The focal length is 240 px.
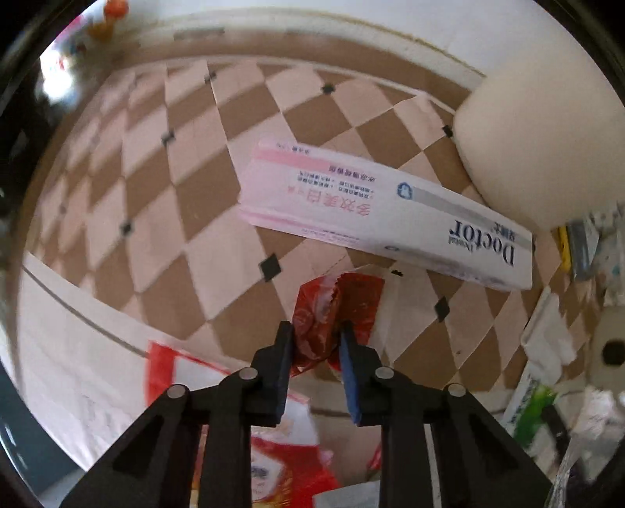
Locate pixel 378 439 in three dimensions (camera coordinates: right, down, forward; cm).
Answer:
(4.8, 12.6, 12.9)

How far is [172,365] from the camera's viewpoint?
0.127 metres

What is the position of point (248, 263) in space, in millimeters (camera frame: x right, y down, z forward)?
(-39, 1, 145)

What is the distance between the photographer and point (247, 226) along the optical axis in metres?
0.149

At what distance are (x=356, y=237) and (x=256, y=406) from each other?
0.095 meters

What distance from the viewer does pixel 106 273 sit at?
13.6 centimetres

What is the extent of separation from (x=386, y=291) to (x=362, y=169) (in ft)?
0.253

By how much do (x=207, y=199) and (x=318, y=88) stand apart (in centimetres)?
14.1

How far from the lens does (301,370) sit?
106 mm

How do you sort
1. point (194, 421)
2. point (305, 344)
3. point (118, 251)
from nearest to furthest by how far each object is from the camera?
point (194, 421), point (305, 344), point (118, 251)

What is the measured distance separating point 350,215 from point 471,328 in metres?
0.130

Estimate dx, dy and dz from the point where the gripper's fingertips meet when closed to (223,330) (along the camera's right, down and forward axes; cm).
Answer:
(-5.4, 0.8, 0.6)

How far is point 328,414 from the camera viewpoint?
0.431 ft

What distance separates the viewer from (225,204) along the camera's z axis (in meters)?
0.150

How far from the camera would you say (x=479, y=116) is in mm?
122

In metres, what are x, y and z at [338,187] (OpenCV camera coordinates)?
(0.015, -0.040, 0.122)

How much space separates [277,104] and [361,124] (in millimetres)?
73

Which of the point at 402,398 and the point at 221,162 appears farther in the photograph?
the point at 221,162

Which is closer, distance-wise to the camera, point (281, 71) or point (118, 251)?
point (118, 251)

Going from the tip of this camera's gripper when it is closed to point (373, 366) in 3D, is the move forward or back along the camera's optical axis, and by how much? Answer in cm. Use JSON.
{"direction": "back", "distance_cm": 4.8}

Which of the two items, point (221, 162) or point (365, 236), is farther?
point (221, 162)

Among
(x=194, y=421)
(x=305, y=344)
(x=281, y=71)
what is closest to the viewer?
(x=194, y=421)

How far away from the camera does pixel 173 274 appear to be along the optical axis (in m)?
0.140

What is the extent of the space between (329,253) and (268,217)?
0.045 metres

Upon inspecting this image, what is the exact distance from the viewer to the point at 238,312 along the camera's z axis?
140 mm

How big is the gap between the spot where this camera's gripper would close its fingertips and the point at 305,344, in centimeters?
2.3

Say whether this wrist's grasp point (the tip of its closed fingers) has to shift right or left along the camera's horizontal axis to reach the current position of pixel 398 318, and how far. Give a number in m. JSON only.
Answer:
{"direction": "right", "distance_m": 0.058}
